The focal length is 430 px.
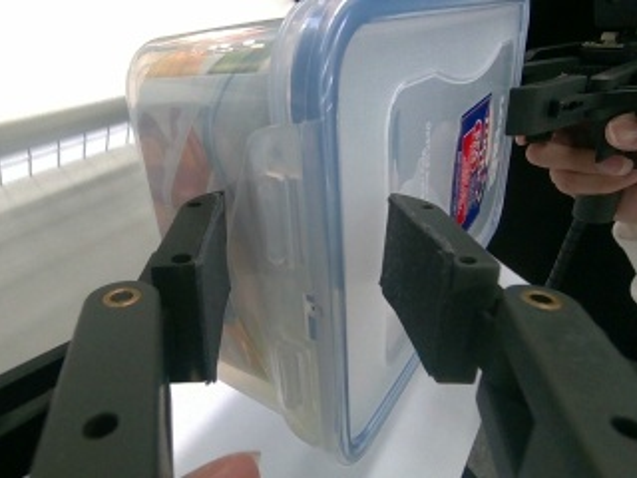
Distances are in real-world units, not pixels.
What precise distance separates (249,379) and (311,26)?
0.12 m

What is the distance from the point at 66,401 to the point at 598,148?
0.926 ft

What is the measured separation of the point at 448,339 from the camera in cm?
8.7

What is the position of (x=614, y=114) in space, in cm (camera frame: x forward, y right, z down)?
(22.4, 14.4, -6.1)

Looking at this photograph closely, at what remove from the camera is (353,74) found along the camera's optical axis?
0.10 metres

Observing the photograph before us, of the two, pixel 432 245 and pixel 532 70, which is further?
pixel 532 70

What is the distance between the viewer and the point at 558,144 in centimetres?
27.9

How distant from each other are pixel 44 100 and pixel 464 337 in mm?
480

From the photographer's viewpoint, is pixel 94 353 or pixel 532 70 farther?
pixel 532 70

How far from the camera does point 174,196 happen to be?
15.2 cm

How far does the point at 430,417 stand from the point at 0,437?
0.38 meters

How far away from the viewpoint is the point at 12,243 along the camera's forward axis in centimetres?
29.8

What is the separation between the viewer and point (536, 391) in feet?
0.20

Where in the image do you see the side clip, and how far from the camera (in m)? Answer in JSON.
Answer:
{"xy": [279, 230], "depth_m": 0.116}

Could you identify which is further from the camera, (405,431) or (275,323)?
(405,431)

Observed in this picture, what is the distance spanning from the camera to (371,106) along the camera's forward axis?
4.63 inches

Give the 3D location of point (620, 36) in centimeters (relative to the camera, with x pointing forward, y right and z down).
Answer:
(27.9, 18.2, -12.3)

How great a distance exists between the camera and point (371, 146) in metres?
0.12
